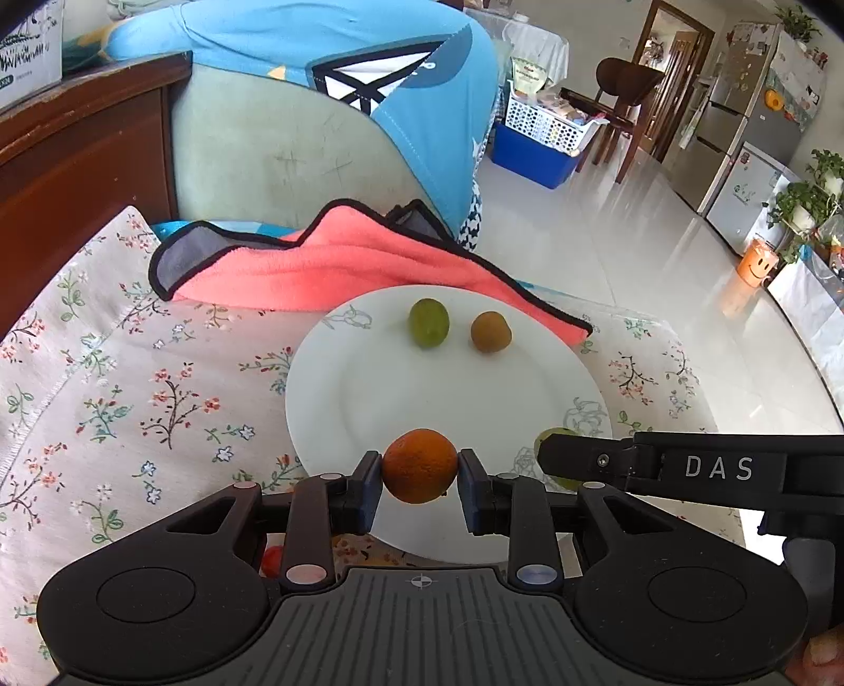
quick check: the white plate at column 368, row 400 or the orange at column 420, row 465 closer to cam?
The orange.
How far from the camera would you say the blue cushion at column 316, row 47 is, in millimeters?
237 mm.
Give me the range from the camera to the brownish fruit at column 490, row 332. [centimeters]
26.6 cm.
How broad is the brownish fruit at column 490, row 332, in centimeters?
2.8 cm.
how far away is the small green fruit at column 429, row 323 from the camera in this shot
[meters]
0.256 m.
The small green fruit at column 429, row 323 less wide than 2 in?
Yes.
